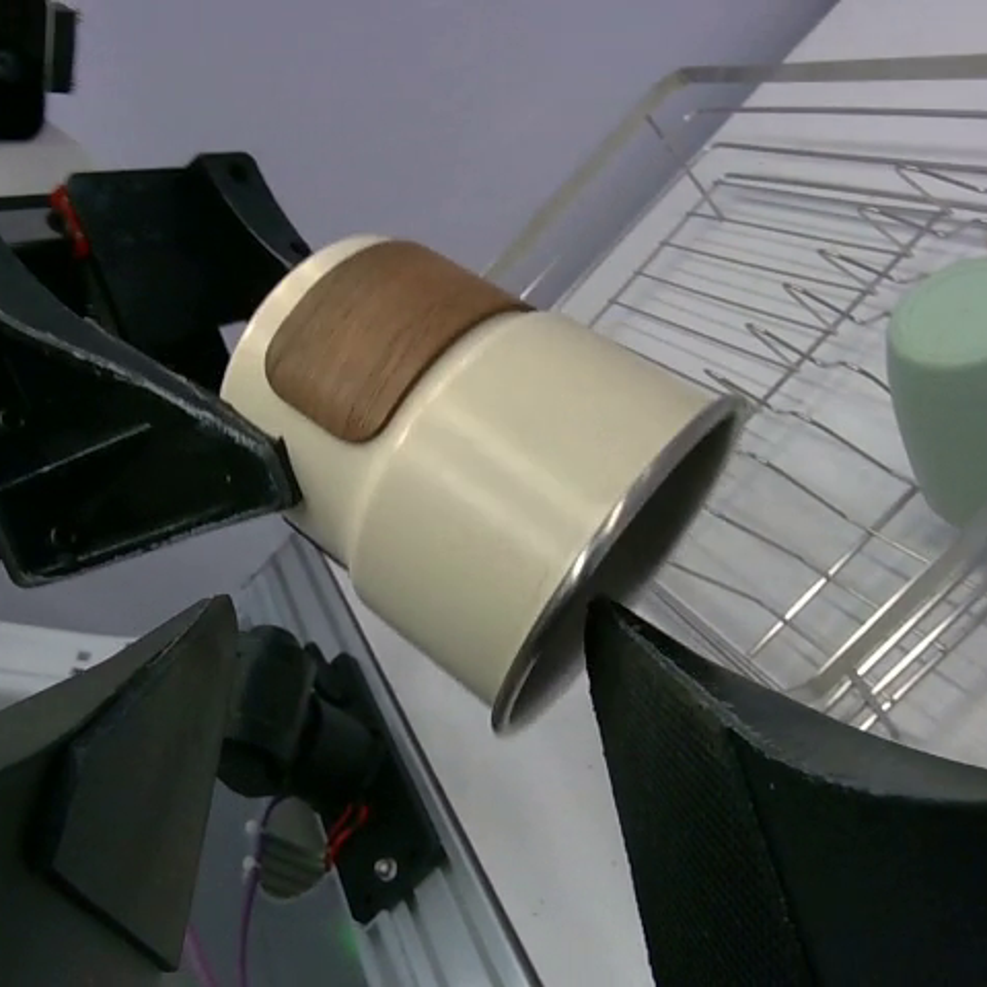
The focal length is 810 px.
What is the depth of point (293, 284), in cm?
15.5
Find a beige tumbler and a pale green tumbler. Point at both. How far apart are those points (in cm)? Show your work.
Beige tumbler: pixel (504, 467), depth ≈ 13.0 cm
Pale green tumbler: pixel (969, 348), depth ≈ 28.4 cm
Difference in the image plane ≈ 19.0 cm
Depth difference = 28.4 - 13.0 = 15.4 cm
Total distance = √(difference in the image plane² + depth difference²) = √(19.0² + 15.4²) = 24.5 cm
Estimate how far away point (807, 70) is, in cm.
64.6
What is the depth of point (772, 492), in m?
0.464
